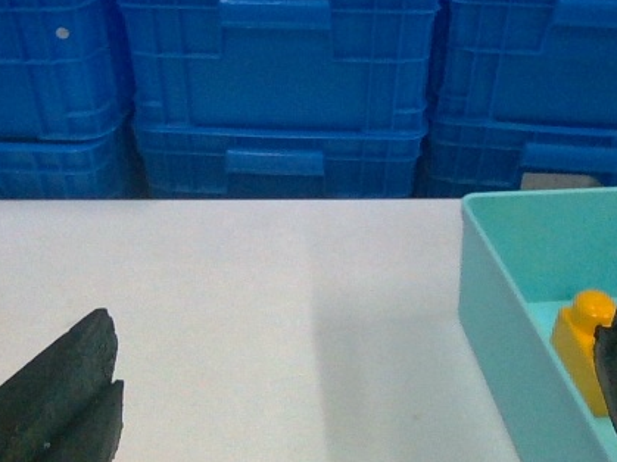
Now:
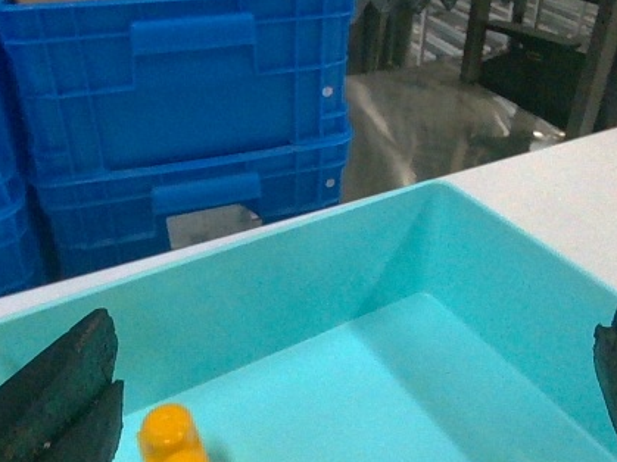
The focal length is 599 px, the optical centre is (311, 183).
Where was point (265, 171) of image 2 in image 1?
out of view
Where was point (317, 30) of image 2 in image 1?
out of view
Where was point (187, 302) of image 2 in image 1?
[603, 225]
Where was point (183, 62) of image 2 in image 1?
[588, 37]
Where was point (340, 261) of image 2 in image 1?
out of view
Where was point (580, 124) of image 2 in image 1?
out of view
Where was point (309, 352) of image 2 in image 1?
out of view
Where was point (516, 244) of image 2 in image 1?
out of view
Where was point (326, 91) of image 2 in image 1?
out of view
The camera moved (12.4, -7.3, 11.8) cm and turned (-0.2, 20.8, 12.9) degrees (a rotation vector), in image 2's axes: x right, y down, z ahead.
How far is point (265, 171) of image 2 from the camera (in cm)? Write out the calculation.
Same point in image 1: out of view, so can't triangulate
Depth by eye ≈ 60.1 cm
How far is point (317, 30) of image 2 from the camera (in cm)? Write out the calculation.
Same point in image 1: out of view, so can't triangulate
Depth by eye ≈ 55.5 cm
